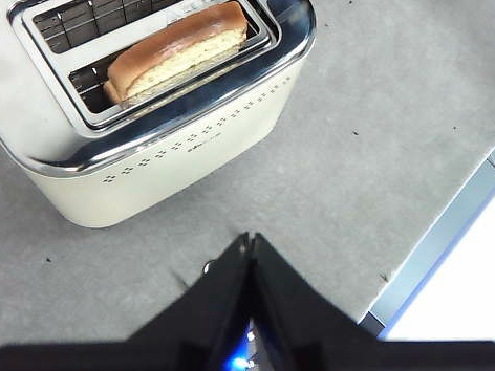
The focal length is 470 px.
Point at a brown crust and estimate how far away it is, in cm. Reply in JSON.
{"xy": [219, 18], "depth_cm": 33.8}
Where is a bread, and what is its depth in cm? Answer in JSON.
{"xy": [208, 36], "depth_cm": 33.3}
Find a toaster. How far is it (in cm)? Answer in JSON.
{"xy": [38, 46], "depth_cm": 32.9}
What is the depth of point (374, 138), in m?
0.555
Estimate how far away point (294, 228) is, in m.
0.500
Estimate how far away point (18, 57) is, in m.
0.323
